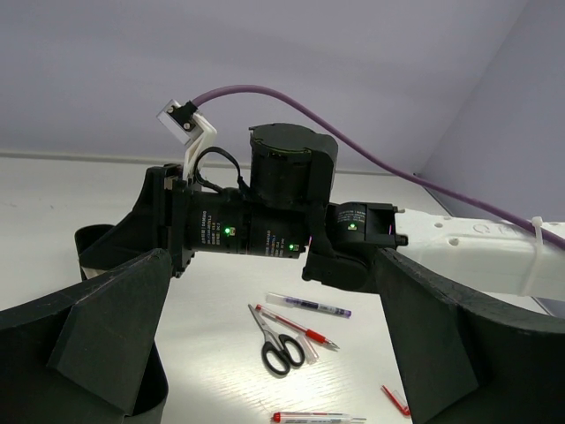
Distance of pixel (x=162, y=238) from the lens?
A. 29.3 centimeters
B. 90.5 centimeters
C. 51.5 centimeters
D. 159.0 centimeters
A
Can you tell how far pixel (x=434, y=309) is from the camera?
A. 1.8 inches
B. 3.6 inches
B
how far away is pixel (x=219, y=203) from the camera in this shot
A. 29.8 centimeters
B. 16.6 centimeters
A
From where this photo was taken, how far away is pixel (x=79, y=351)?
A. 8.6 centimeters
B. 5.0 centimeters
A
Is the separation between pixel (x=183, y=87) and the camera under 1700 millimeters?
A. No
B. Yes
B
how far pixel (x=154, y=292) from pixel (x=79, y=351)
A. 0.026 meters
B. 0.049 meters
B
